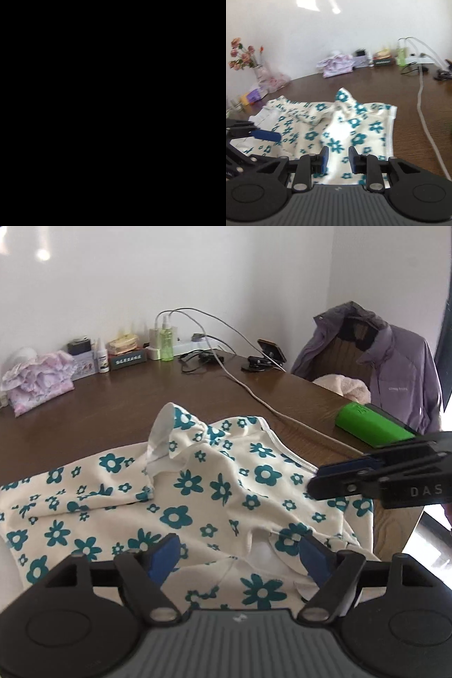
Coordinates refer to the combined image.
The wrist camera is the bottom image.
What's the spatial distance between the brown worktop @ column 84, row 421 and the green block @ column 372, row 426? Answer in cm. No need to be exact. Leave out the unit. 46
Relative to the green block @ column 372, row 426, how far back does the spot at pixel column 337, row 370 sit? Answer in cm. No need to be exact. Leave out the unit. 50
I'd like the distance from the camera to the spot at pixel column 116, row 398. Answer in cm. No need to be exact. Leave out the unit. 46
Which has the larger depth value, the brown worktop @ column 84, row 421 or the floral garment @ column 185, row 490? brown worktop
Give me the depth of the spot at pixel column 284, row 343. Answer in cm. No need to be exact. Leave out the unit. 109
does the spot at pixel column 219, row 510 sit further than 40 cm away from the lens no
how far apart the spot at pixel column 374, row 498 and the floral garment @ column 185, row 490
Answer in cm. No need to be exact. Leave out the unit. 17
